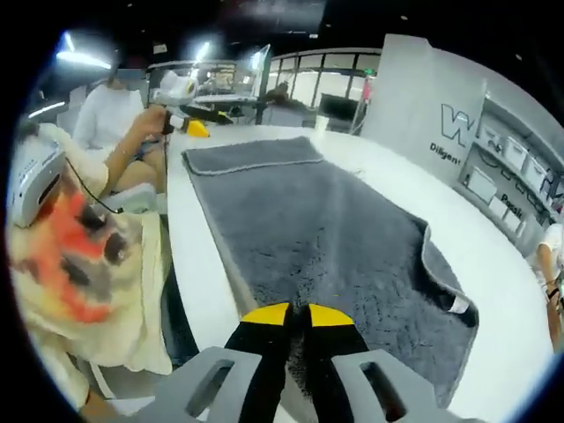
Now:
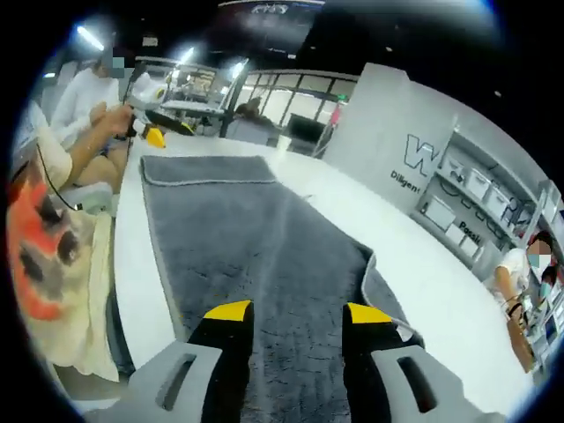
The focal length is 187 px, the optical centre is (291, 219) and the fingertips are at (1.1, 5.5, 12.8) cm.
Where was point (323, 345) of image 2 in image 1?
[391, 316]
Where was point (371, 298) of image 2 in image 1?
[431, 269]
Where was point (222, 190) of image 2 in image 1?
[272, 173]
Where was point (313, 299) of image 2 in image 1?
[377, 271]
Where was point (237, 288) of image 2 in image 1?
[311, 261]
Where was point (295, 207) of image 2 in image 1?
[347, 183]
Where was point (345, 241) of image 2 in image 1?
[400, 214]
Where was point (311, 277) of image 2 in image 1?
[372, 249]
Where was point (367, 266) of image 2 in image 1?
[424, 238]
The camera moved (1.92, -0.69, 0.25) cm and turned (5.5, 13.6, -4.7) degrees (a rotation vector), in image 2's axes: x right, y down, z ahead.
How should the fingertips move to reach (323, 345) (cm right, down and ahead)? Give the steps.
Match in image 1: (391, 316)
Lens distortion: too large to triangulate
Depth ≈ 14.3 cm
Right of the camera ≈ 2.9 cm
Down from the camera ≈ 11.6 cm
Offset = (right, down, depth) − fingertips = (2.9, 11.6, 14.3) − (1.1, 5.5, 12.8) = (1.8, 6.1, 1.5) cm
Is that point where the fingertips would close? no
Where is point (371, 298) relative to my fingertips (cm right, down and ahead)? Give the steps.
Match in image 1: (431, 269)
Lens distortion: too large to triangulate
Depth ≈ 22.2 cm
Right of the camera ≈ 10.9 cm
Down from the camera ≈ 10.8 cm
Offset = (right, down, depth) − fingertips = (10.9, 10.8, 22.2) − (1.1, 5.5, 12.8) = (9.8, 5.3, 9.4) cm
Is that point where the fingertips would close? no
